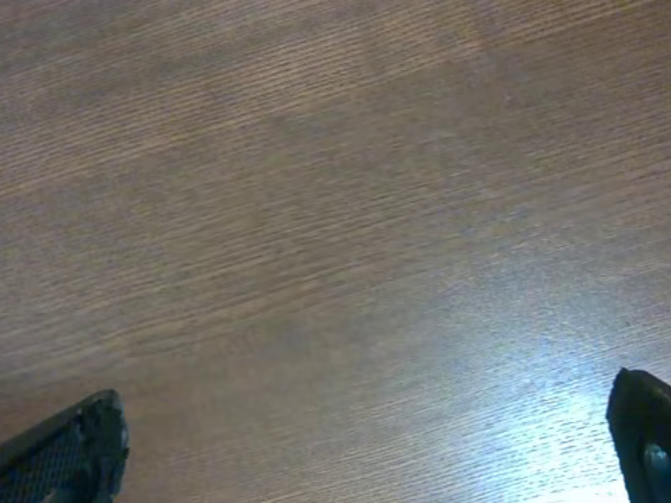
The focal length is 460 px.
How much more depth does pixel (238, 429) have than pixel (53, 470)? Tell me briefly.
=> 7.2 in, approximately.
Is the gap between the camera and pixel (424, 478) smaller than 16 in?
=> yes
How far does pixel (365, 104) lie from the point of view of this shot? Tell me briefly.
=> Roughly 9.5 in.
Check: pixel (66, 400) nearer than 5 in to camera?
=> no
Find the depth of pixel (653, 281). Answer in a sentence.
=> I'd estimate 9.7 in.
Please tell me the depth of pixel (592, 270) as seen from the camera. Tell me briefly.
=> Roughly 9.7 in.
